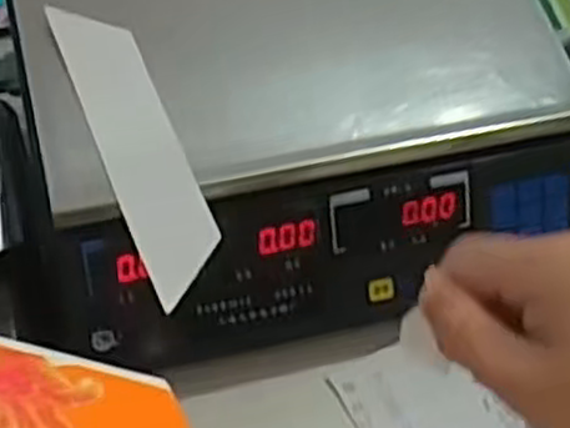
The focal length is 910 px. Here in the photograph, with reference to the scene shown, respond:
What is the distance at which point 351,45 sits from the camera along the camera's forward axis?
2.044ft

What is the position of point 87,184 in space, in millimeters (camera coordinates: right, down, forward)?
(-112, -17, 512)

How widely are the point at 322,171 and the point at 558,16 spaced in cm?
32.5

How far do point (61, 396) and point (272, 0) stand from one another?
0.430 meters

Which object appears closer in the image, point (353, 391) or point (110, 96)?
point (110, 96)

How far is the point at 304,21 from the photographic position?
2.074ft

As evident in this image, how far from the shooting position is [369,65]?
617mm

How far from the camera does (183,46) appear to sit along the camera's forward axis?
0.614 meters

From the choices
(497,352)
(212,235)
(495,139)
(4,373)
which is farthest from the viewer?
(495,139)

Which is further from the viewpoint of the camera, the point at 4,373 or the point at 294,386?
the point at 294,386

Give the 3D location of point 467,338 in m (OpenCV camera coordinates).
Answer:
(0.060, 0.041, 0.308)

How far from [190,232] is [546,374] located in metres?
0.253

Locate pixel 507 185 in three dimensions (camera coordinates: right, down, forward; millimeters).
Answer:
(140, -18, 585)

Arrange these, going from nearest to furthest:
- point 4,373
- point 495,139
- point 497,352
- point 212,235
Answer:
point 4,373 < point 497,352 < point 212,235 < point 495,139

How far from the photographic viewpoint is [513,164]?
58.1cm

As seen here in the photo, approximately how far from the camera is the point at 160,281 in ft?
1.604

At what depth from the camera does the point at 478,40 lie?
1.993 feet

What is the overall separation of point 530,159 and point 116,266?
26.8cm

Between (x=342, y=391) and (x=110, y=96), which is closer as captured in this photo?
(x=110, y=96)

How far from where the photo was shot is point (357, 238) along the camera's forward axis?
56.6 centimetres

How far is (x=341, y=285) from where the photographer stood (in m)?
0.568

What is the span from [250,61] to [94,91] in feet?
0.409

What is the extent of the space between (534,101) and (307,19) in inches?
6.46
